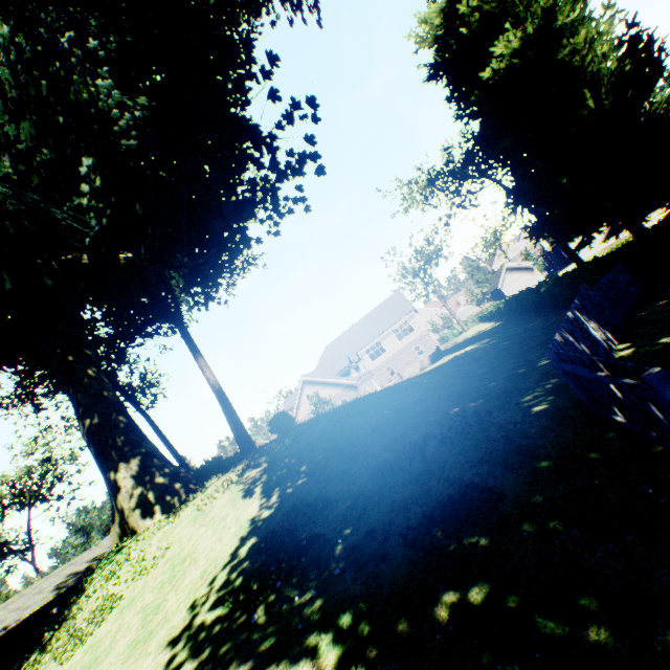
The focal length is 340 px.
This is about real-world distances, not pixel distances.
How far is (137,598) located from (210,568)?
2.44 m

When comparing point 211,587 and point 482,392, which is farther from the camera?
point 482,392

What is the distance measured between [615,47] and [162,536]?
107 ft

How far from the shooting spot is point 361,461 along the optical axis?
8.60 m

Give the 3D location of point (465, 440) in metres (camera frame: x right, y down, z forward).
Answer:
(2.53, 2.05, 6.52)

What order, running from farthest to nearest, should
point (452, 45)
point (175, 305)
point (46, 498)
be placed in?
point (46, 498) > point (452, 45) > point (175, 305)

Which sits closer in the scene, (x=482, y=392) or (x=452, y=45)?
(x=482, y=392)

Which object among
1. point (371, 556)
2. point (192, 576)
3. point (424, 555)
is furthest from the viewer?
point (192, 576)

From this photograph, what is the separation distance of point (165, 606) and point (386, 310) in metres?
47.1

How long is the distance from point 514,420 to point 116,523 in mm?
16096

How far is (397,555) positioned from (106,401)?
570 inches

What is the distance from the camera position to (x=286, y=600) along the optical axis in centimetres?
480

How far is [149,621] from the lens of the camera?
6887 mm

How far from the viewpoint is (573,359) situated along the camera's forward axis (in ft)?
13.9

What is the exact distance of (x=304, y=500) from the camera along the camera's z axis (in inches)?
320

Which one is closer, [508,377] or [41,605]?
[508,377]

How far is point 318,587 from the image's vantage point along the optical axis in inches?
183

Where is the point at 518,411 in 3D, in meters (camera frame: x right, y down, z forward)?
(3.59, 1.50, 6.54)

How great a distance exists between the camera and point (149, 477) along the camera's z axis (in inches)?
538

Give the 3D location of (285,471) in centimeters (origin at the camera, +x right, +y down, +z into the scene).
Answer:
(-154, 422, 1034)

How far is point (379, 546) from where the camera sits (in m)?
4.64

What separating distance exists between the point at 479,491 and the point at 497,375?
6.79 metres

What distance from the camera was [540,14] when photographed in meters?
19.8
